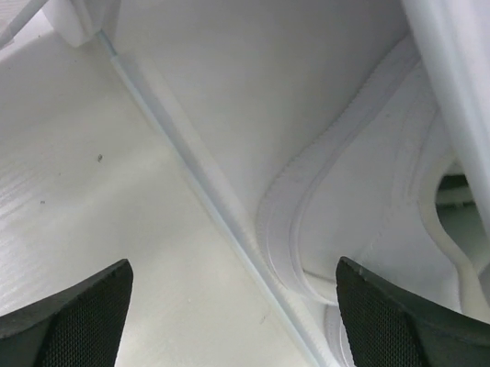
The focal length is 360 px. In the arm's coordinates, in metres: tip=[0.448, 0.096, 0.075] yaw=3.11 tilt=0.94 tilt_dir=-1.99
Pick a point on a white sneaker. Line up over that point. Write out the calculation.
White sneaker: at (368, 211)
Where the gripper would land: (183, 251)
Error right in the image ≈ 0.047 m
Error up in the image ≈ 0.023 m
Image right, in the arm's axes = (cos(yaw), sin(yaw)) = (cos(3.11), sin(3.11)) = (-1.000, 0.032)
Image up, in the arm's axes = (-sin(yaw), cos(yaw)) = (-0.032, -1.000)
Move = error right · image right + error up · image up = 0.047 · (-1.000, 0.032) + 0.023 · (-0.032, -1.000) = (-0.048, -0.021) m
Target = tip + move = (0.448, 0.096) + (-0.048, -0.021) = (0.400, 0.075) m
Length of the move = √((-0.048)² + (-0.021)²) = 0.052 m
Already lined up (within 0.02 m)? 0.052 ≥ 0.02, so no
